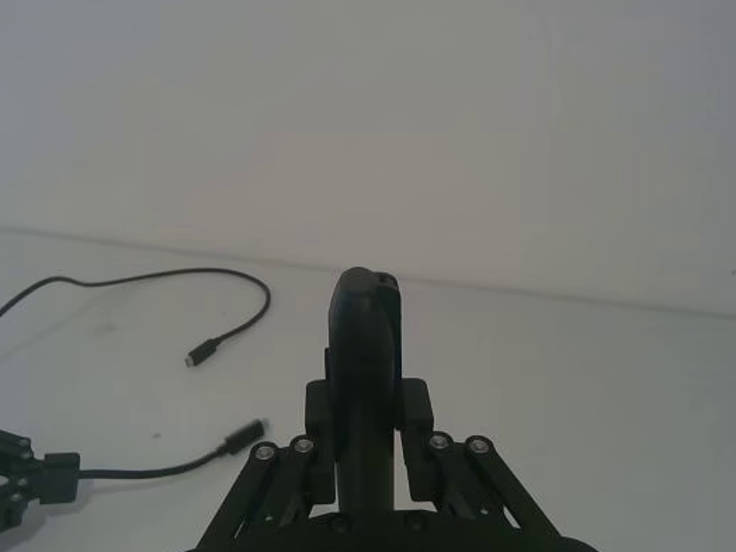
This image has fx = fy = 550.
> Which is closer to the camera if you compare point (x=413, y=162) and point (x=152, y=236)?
point (x=413, y=162)
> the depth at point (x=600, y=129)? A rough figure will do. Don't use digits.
fifty-one centimetres
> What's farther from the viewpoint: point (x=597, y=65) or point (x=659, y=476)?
point (x=597, y=65)
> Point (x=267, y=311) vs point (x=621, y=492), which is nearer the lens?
point (x=621, y=492)
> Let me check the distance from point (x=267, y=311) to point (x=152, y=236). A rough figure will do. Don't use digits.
twenty-nine centimetres
